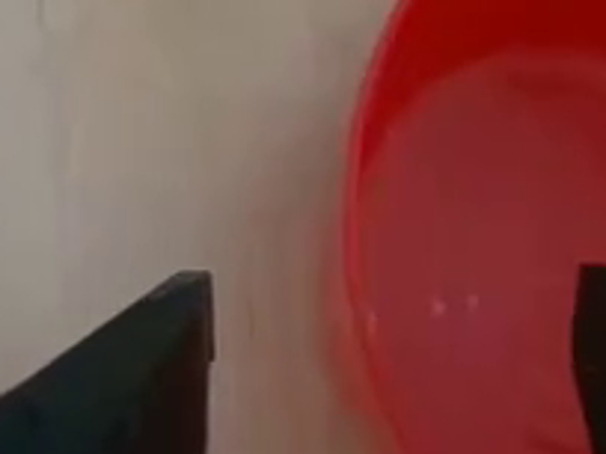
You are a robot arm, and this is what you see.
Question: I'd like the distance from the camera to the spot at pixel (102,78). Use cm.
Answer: 15.7 centimetres

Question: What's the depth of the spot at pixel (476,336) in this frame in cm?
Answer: 16.7 centimetres

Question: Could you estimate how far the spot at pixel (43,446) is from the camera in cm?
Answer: 6.7 centimetres

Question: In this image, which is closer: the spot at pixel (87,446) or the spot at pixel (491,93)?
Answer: the spot at pixel (87,446)

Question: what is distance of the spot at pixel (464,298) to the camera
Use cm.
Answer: 16.8 centimetres

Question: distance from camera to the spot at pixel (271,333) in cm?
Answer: 15.7 centimetres

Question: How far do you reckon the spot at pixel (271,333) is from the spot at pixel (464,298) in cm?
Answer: 3.5 centimetres

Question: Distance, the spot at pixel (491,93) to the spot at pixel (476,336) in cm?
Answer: 4.5 centimetres

